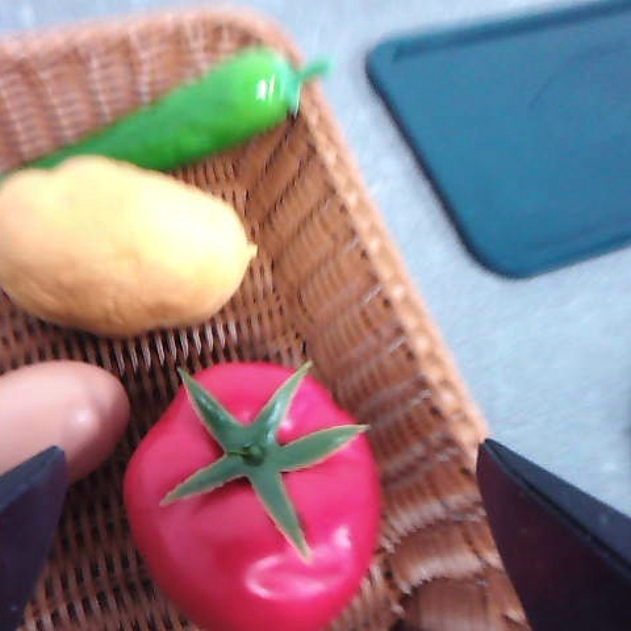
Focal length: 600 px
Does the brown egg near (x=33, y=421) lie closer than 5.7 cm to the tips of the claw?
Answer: nope
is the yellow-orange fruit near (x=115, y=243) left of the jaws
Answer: yep
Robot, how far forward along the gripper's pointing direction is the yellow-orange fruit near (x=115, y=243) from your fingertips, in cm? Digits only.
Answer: 9.4
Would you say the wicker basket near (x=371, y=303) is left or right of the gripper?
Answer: right
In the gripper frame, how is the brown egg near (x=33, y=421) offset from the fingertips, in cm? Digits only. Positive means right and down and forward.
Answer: -7.9, 2.9, 6.5
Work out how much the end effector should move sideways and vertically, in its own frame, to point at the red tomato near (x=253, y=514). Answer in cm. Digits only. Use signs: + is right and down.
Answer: -0.7, 3.5
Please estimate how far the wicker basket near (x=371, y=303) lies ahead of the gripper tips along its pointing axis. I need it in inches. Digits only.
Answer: 4.0
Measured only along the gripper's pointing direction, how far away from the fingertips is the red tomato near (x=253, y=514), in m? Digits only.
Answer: 0.026
